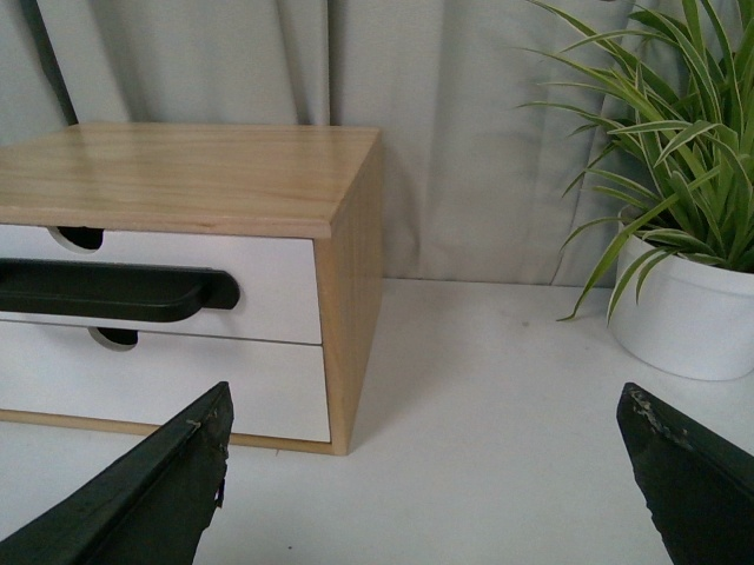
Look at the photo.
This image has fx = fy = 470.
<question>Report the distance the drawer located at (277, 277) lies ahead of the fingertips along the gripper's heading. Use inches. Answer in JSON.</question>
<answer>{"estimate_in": 7.3}</answer>
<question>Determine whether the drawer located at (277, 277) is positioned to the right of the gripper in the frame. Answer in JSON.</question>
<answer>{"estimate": false}</answer>
